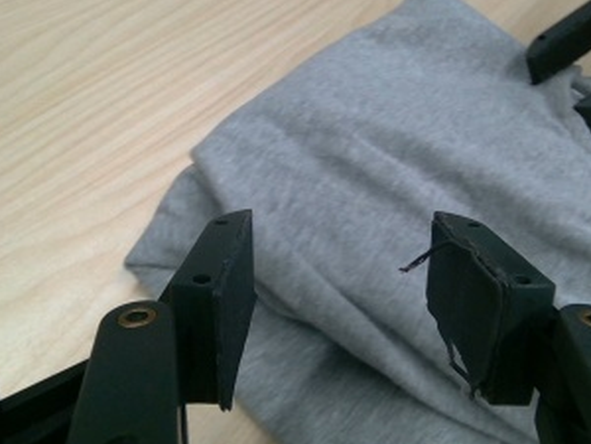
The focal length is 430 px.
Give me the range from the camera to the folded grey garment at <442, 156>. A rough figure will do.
approximately 7 inches
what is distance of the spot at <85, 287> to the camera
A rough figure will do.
approximately 6 inches
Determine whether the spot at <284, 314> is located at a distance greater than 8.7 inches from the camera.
nope
